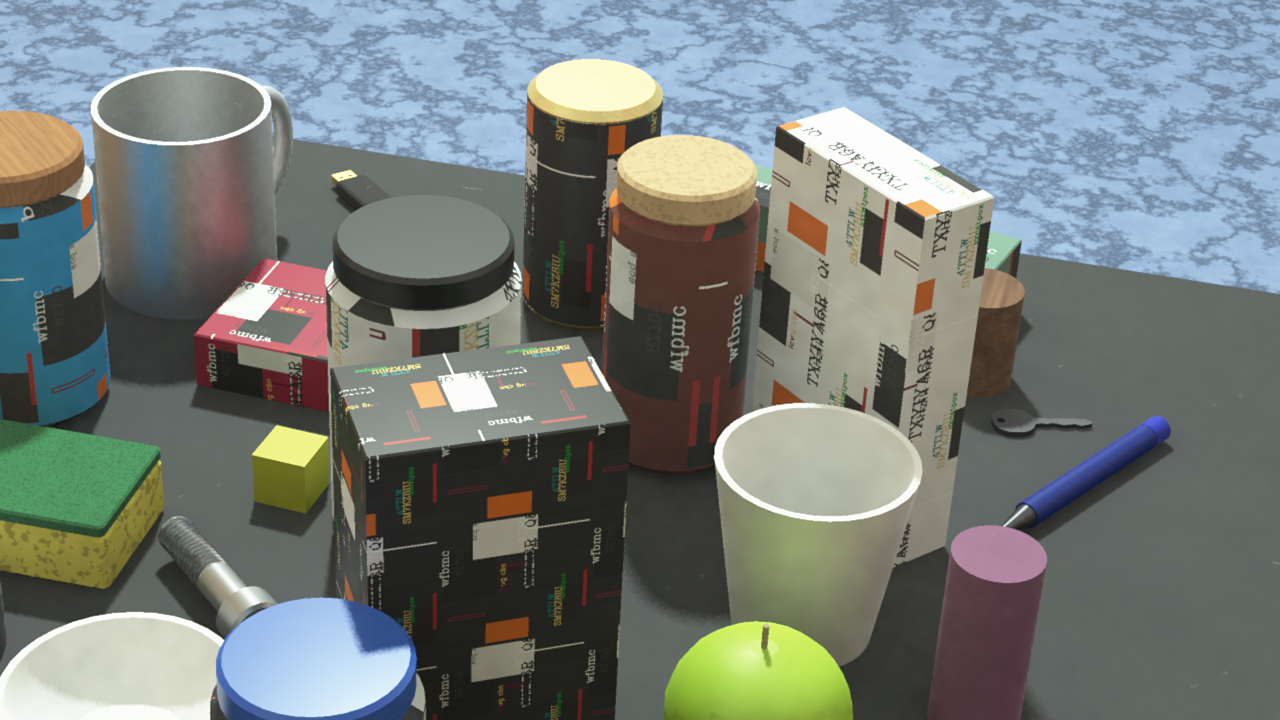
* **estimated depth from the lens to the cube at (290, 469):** 103 centimetres
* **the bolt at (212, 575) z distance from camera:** 97 centimetres
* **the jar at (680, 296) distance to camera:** 102 centimetres
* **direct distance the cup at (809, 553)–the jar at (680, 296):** 15 centimetres
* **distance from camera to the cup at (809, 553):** 92 centimetres
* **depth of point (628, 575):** 101 centimetres
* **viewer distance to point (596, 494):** 84 centimetres
